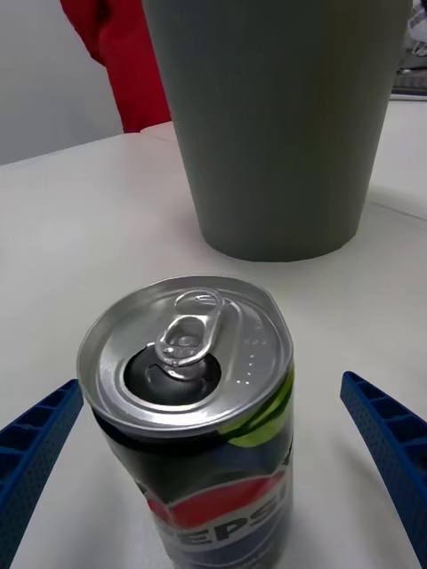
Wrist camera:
> Which sits further from the lens, the gray bin at <270, 125> or pixel <134, 136>?
Pixel <134, 136>.
> Need the closer of pixel <269, 403> and pixel <358, 27> to the camera.
Pixel <269, 403>.
> What is the depth value of the can at <192, 419>?
7.0 cm.
> Which is more close to camera, pixel <108, 176> or pixel <207, 117>?
Pixel <207, 117>.
> Need depth of pixel <91, 348> from the camera.
8.7 cm.
> How far does the camera sit from pixel <310, 199>?
26.4 cm.
